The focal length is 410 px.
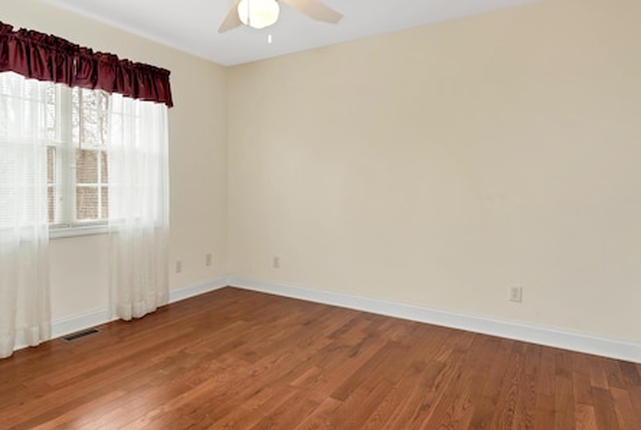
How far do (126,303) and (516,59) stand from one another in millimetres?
3896

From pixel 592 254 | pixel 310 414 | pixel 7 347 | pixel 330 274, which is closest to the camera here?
pixel 310 414

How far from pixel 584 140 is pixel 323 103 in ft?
7.36

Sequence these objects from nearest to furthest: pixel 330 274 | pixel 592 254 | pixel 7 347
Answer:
pixel 7 347
pixel 592 254
pixel 330 274

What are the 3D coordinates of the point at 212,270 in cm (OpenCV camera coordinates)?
(-128, 64, 472)

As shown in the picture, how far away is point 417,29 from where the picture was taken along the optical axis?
3701mm

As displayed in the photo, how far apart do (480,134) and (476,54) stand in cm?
68

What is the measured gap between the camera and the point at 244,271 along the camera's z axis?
484 cm

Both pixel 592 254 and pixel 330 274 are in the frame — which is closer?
pixel 592 254

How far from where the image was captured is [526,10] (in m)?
3.31

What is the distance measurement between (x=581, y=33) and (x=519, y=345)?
2382 millimetres

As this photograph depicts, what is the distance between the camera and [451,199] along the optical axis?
3701mm

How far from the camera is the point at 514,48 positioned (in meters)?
3.37

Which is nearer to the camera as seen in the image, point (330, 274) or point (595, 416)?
point (595, 416)

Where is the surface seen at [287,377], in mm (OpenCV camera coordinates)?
(-228, 1030, 2709)

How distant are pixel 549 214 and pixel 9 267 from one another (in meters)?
4.03

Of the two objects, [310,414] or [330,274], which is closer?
[310,414]

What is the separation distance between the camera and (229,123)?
4797 millimetres

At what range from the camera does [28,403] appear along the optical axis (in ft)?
7.26

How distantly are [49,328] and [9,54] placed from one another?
6.72 feet

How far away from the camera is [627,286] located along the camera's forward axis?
3194 mm

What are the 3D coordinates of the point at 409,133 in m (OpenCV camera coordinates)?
(0.80, -0.76, 3.82)

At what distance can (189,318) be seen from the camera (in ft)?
12.2
